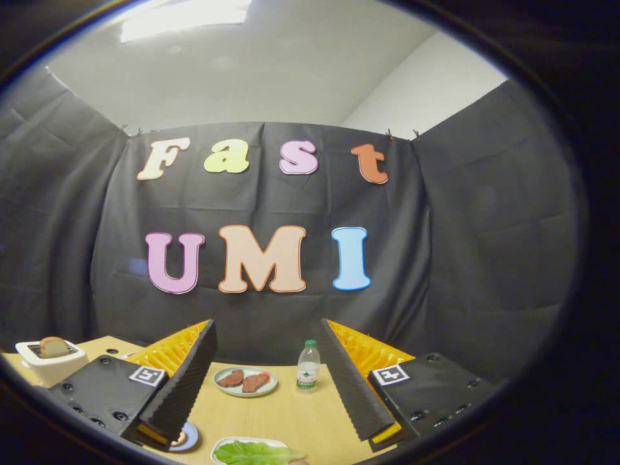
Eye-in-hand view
> Compare the round pale green plate near (245, 381) with the point at (373, 158): which one is closer to the camera?
The round pale green plate near (245, 381).
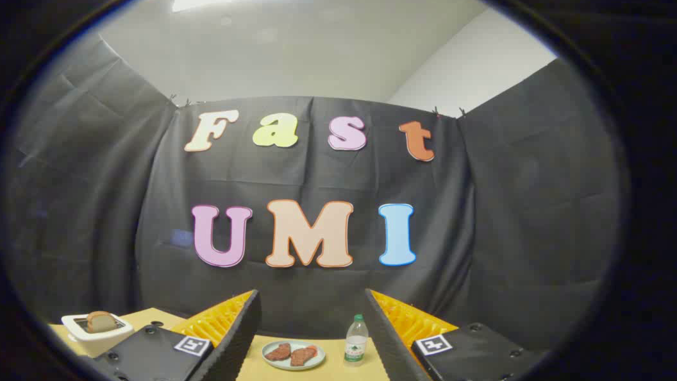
> Compare the light plate near (272, 362) with the point at (404, 288): which one is closer to the camera?
The light plate near (272, 362).
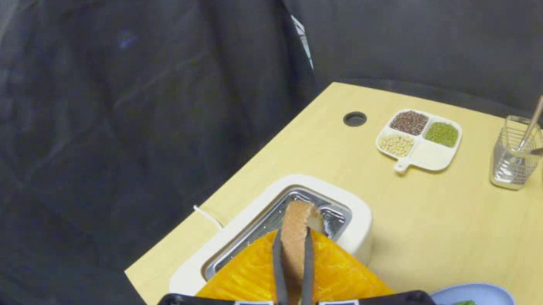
> Compare the worktop near (453, 219) with the point at (354, 28): which one is closer to the camera?
The worktop near (453, 219).
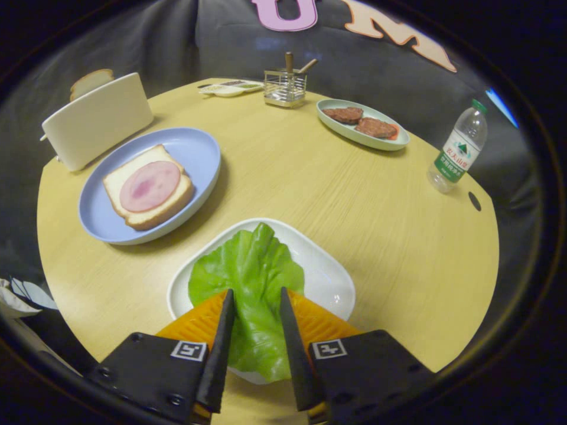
> Compare the round wooden table near (326, 195) with the pale green oval plate near (359, 139): which one is closer to the camera?
The round wooden table.
